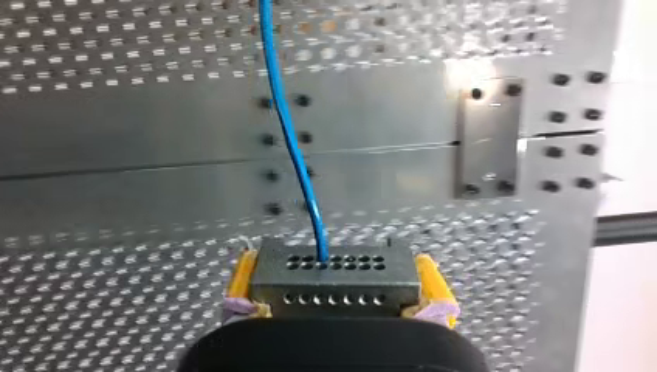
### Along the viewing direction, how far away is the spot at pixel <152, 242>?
~16.1 in

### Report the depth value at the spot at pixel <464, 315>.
~17.4 in

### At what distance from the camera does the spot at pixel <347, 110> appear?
~15.0 in

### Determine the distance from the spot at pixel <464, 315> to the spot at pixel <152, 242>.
~11.5 in

